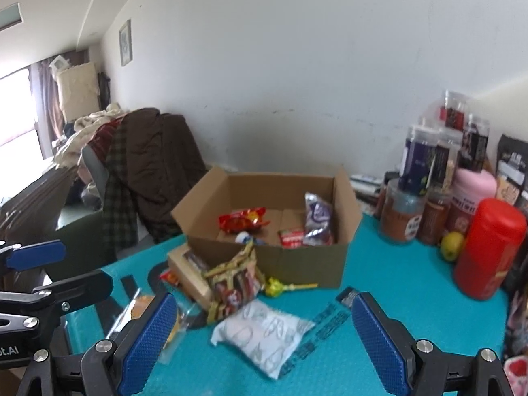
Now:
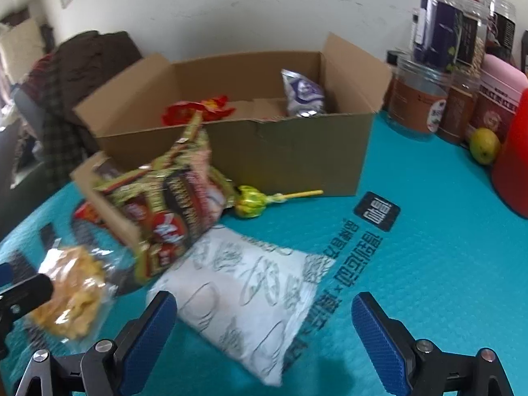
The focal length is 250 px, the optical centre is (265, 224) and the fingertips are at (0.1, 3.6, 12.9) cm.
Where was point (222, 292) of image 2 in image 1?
[254, 331]
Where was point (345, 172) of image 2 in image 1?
[332, 275]
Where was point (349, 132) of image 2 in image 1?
[335, 253]
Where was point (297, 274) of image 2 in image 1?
[293, 327]
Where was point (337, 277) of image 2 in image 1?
[317, 334]
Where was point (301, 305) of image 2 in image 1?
[293, 343]
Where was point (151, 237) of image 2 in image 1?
[220, 300]
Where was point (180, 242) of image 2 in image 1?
[237, 305]
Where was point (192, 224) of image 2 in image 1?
[244, 297]
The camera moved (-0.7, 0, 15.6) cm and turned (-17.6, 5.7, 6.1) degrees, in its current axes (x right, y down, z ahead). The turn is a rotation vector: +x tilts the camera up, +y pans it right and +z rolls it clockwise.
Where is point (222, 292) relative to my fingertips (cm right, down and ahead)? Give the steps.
Match in image 1: (254, 331)
Lens distortion: too large to triangulate
Depth by eye ≈ 13.3 cm
Right of the camera ≈ -2.4 cm
Down from the camera ≈ 3.8 cm
Offset = (right, down, depth) - fingertips = (-2.4, 3.8, 13.3) - (0.1, 3.6, 12.9) = (-2.5, 0.2, 0.4) cm
Would closing now pinch that exact spot? maybe
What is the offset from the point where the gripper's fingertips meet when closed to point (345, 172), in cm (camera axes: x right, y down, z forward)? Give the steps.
Match in image 1: (332, 275)
Lens distortion: small
With the camera's turn undone = (332, 275) rotated by (17.6, -5.7, -6.1) degrees = (306, 191)
Shift in x = 306 - 345 = -39 px
Pixels from centre = 306 - 265 = 41 px
Depth = (focal length × move right - pixels from centre × move ahead) / shift = (250 × (-0.7) - 41 × 15.6) / (-39) = (-175 - 639.6) / (-39) = -814.6 / (-39) = 20.9 cm
Right of the camera ≈ 7.0 cm
Down from the camera ≈ -4.5 cm
Offset = (right, down, depth) - fingertips = (7.0, -4.5, 20.9) - (0.1, 3.6, 12.9) = (6.9, -8.1, 8.0) cm
Would closing now pinch that exact spot? no
